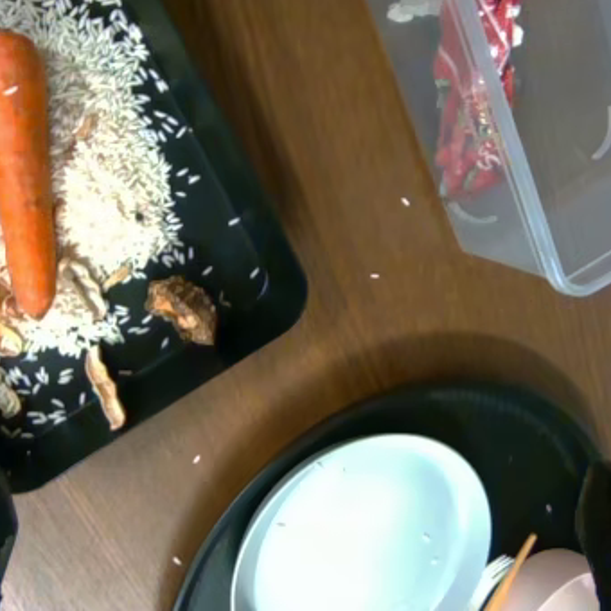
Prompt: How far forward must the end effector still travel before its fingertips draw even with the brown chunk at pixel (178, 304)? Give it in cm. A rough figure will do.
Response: 20 cm or so.

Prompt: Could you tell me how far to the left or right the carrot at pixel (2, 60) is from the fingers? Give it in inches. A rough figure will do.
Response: It comes to 5 in to the left.

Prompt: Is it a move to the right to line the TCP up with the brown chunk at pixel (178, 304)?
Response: Nope.

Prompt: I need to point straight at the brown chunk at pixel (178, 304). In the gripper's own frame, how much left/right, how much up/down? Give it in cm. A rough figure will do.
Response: Move the gripper 6 cm to the left and 7 cm down.

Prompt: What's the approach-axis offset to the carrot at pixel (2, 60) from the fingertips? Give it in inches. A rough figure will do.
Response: Still 8 in.

